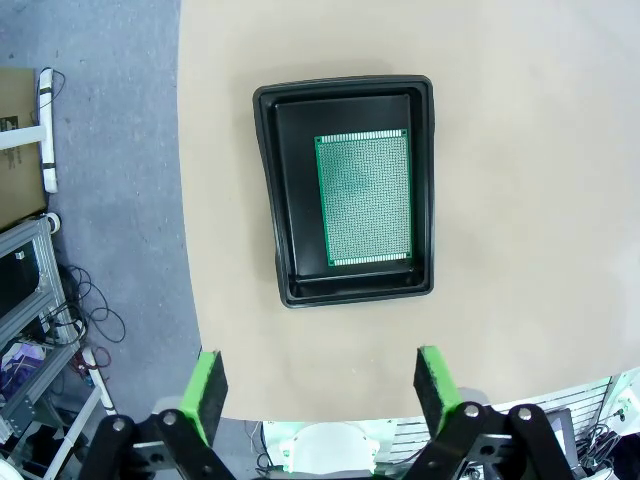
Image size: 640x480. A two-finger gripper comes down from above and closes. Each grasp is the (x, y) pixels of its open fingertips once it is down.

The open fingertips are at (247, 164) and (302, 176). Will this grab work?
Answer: Yes

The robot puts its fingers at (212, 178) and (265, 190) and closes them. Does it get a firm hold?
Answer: No

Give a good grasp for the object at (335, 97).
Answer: [[399, 188], [436, 186]]

